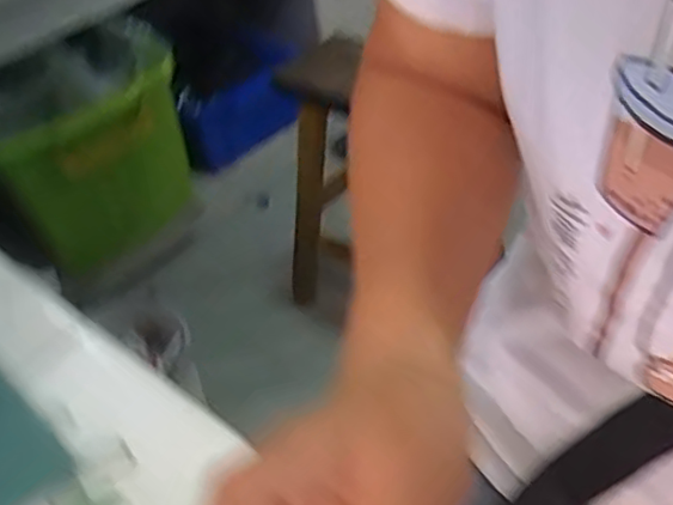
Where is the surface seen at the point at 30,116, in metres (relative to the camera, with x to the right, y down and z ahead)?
(-0.479, -0.204, 1.198)

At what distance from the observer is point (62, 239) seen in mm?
1232

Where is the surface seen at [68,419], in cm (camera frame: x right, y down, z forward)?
(-10.0, 6.4, 26.5)

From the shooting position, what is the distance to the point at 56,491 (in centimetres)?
23.6

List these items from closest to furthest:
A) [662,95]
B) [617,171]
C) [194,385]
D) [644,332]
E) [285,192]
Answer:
[662,95]
[617,171]
[644,332]
[194,385]
[285,192]

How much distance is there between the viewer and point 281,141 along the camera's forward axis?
1.662m

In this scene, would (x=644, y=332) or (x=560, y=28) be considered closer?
(x=560, y=28)

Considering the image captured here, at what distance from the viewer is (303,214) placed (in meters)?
1.239

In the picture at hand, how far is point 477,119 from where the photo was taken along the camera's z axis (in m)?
0.320

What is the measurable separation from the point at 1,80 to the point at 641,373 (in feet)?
3.834

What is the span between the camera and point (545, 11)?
0.744 feet

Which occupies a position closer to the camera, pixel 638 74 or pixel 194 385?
pixel 638 74

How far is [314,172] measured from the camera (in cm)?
116.4

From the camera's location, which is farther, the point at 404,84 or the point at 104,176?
the point at 104,176

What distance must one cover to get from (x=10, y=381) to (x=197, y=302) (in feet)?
3.700

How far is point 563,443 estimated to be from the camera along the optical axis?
327 millimetres

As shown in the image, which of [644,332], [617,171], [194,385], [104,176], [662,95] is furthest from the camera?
[104,176]

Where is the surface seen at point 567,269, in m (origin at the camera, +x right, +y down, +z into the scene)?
(0.087, 0.007, 0.263)

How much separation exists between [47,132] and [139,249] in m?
0.334

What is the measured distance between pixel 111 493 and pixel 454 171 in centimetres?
18.7

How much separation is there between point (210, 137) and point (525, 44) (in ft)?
4.165

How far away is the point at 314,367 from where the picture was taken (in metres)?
1.292

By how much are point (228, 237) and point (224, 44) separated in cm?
39.6
